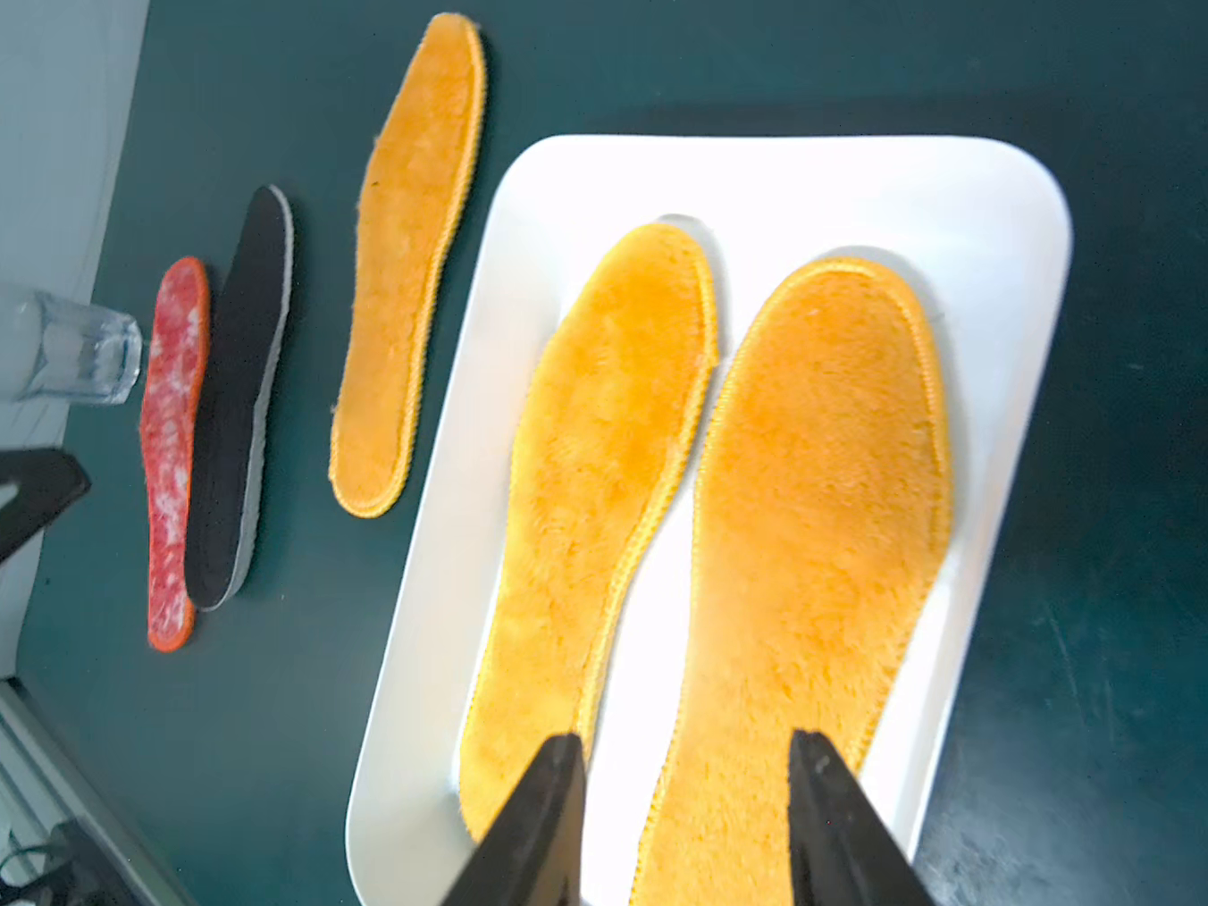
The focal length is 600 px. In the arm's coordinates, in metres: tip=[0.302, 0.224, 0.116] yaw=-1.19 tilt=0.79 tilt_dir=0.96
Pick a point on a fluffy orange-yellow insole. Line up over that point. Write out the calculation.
Fluffy orange-yellow insole: pixel (821, 498)
Going straight down, the gripper lands at: (835, 679)
Gap right in the picture ≈ -0.001 m
Gap up in the picture ≈ 0.049 m
Picture right, in the arm's axes = (cos(yaw), sin(yaw)) = (cos(-1.19), sin(-1.19)) = (0.372, -0.928)
Picture up, in the arm's axes = (-sin(yaw), cos(yaw)) = (0.928, 0.372)
Move = gap right · picture right + gap up · picture up = -0.001 · (0.372, -0.928) + 0.049 · (0.928, 0.372) = (0.045, 0.019) m
Target = tip + move = (0.302, 0.224) + (0.045, 0.019) = (0.347, 0.243) m
Distance to move = √(0.045² + 0.019²) = 0.049 m
Lined up already (within 0.02 m)? 0.049 ≥ 0.02, so no
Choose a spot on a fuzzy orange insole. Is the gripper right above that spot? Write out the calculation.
Fuzzy orange insole: pixel (428, 144)
Going straight down, the gripper lands at: (835, 679)
Gap right in the picture ≈ -0.191 m
Gap up in the picture ≈ 0.219 m
Picture right, in the arm's axes = (cos(yaw), sin(yaw)) = (cos(-1.19), sin(-1.19)) = (0.372, -0.928)
Picture up, in the arm's axes = (-sin(yaw), cos(yaw)) = (0.928, 0.372)
Move = gap right · picture right + gap up · picture up = -0.191 · (0.372, -0.928) + 0.219 · (0.928, 0.372) = (0.132, 0.259) m
Target = tip + move = (0.302, 0.224) + (0.132, 0.259) = (0.434, 0.483) m
Distance to move = √(0.132² + 0.259²) = 0.291 m
Lined up (within 0.02 m)? 0.291 ≥ 0.02, so no
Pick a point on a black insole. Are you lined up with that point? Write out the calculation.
Black insole: pixel (249, 311)
Going straight down, the gripper lands at: (835, 679)
Gap right in the picture ≈ -0.350 m
Gap up in the picture ≈ 0.167 m
Picture right, in the arm's axes = (cos(yaw), sin(yaw)) = (cos(-1.19), sin(-1.19)) = (0.372, -0.928)
Picture up, in the arm's axes = (-sin(yaw), cos(yaw)) = (0.928, 0.372)
Move = gap right · picture right + gap up · picture up = -0.350 · (0.372, -0.928) + 0.167 · (0.928, 0.372) = (0.025, 0.387) m
Target = tip + move = (0.302, 0.224) + (0.025, 0.387) = (0.327, 0.611) m
Distance to move = √(0.025² + 0.387²) = 0.388 m
Lined up (within 0.02 m)? 0.388 ≥ 0.02, so no
